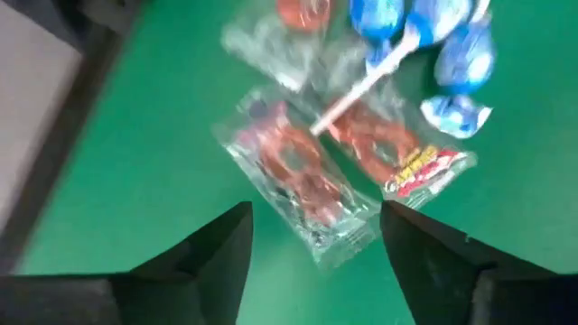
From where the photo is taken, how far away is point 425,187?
0.399 ft

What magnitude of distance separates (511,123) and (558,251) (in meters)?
0.057

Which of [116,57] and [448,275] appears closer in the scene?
[448,275]

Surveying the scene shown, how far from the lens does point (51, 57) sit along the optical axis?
0.456 feet

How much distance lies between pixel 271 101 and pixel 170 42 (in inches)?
2.15

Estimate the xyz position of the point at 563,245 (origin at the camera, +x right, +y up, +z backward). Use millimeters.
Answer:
(112, -34, -120)

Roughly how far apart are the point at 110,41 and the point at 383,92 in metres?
0.126

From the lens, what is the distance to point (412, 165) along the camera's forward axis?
0.119m

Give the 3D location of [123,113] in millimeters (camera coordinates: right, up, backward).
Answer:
(-80, 24, -137)

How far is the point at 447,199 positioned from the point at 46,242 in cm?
19.1

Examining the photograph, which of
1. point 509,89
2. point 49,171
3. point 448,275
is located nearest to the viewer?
point 448,275

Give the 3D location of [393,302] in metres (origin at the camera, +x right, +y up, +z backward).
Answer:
(0.044, -0.062, -0.129)

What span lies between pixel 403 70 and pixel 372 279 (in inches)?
3.58

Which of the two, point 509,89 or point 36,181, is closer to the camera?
point 509,89

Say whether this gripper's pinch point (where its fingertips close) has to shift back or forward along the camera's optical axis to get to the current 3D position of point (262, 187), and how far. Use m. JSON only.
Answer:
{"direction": "forward", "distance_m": 0.021}

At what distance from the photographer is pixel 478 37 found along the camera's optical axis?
10.7 cm

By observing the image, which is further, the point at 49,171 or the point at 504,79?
the point at 49,171

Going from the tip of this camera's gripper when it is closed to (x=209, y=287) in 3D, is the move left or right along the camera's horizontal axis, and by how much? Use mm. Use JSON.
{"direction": "left", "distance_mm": 29}

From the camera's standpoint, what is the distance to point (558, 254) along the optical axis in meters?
0.120

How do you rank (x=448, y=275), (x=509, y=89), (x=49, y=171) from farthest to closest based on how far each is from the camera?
(x=49, y=171) > (x=509, y=89) > (x=448, y=275)

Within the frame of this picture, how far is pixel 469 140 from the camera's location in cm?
12.2

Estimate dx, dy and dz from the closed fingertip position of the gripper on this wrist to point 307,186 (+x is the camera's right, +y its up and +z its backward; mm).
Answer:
(-4, 9, -17)

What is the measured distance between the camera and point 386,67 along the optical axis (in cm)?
11.5

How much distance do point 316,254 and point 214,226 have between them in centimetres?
6.1

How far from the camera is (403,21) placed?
114mm

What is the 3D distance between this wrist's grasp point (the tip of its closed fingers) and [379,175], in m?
0.032

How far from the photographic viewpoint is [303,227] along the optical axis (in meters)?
0.129
